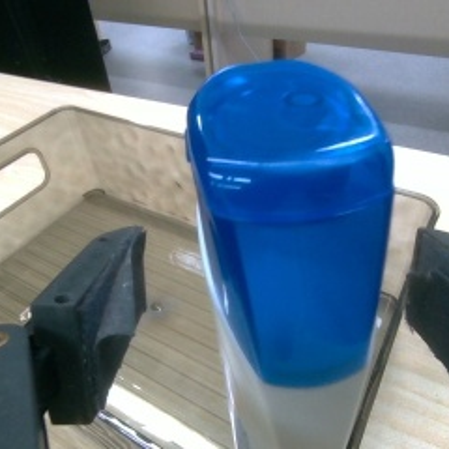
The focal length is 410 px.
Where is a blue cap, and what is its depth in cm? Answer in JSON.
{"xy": [290, 154], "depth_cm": 5.9}
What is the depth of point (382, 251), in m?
0.065
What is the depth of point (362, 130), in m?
0.063
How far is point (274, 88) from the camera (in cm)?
7.3
